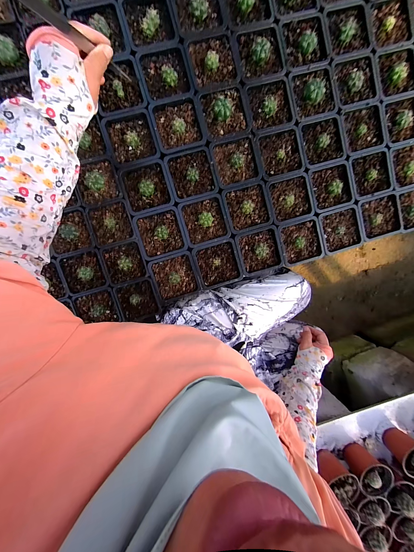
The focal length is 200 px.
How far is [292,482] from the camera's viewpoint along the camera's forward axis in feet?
0.56

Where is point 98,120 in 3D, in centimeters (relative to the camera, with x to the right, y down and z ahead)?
(-21.6, -30.9, 40.6)

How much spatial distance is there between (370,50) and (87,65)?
581 mm

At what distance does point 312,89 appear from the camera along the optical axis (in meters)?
0.42

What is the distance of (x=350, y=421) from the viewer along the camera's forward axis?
60.9cm

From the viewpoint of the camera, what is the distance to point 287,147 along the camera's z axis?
1.487 feet

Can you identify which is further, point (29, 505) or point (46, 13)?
point (46, 13)

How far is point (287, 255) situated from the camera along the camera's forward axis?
0.47 meters

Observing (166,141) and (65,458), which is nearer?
(65,458)

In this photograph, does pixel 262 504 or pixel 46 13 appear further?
pixel 46 13

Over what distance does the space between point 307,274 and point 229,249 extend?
2.157ft

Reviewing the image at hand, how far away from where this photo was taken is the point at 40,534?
0.330ft

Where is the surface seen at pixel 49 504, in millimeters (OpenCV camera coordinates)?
(-84, 122, 109)

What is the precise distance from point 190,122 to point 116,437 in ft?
1.70

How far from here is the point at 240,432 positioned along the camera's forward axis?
0.17m

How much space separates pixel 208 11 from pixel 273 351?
2.606ft

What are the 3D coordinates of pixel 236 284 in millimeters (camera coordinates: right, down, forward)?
(79, 22, 545)

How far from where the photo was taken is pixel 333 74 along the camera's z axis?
439 millimetres

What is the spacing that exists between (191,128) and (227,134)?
75 mm

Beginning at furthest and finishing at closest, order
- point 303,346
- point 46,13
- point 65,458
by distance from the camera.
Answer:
point 303,346 > point 46,13 > point 65,458

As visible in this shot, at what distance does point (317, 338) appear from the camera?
0.56 metres

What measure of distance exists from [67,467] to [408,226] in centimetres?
73.7

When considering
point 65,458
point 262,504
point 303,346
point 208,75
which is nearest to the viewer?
point 262,504
